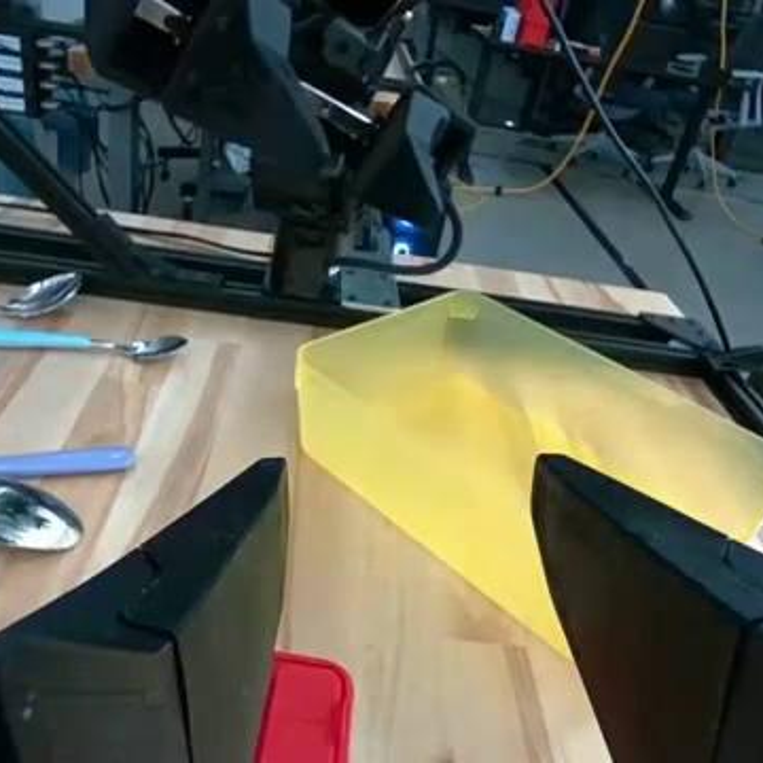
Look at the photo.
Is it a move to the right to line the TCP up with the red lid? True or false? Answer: false
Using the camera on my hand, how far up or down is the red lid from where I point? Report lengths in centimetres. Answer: down 11
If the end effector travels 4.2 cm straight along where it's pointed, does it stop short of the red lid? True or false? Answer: true
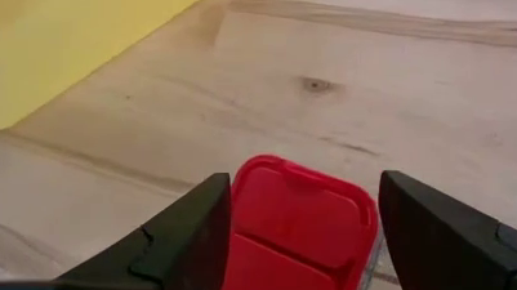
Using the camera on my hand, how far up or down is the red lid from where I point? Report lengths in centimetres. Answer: down 2
